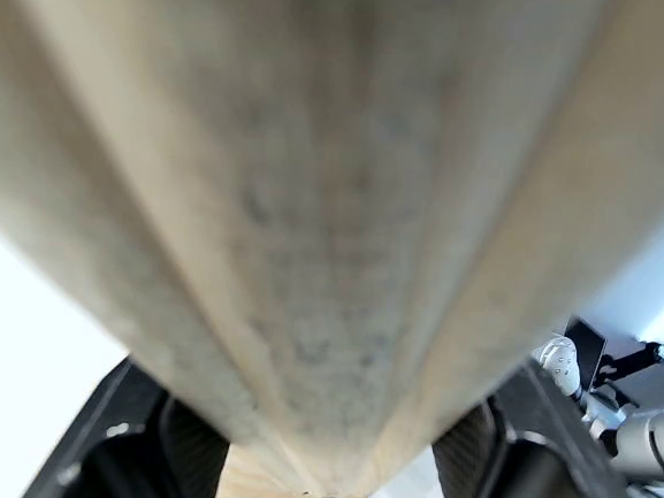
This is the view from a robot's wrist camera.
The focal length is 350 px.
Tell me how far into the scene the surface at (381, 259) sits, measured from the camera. About 4.4 centimetres.
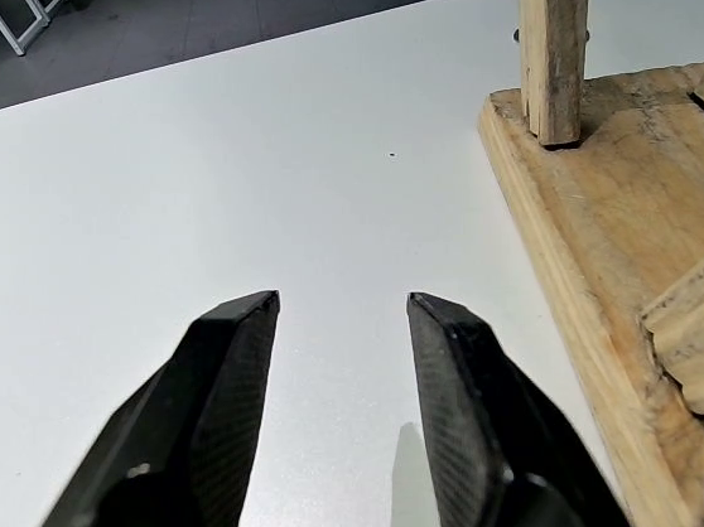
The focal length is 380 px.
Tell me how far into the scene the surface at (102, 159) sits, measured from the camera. About 31.3 centimetres.
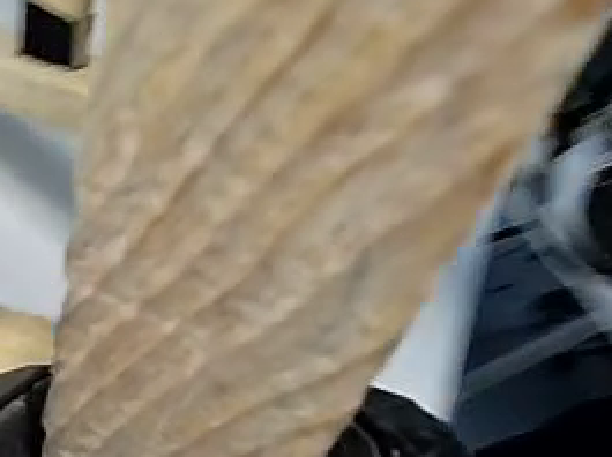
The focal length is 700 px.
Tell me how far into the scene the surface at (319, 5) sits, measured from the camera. About 5.9 centimetres.
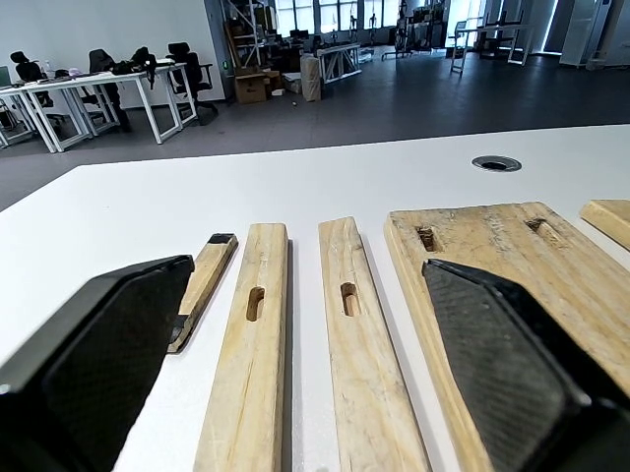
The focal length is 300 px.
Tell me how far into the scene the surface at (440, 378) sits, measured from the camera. About 15.6 centimetres.
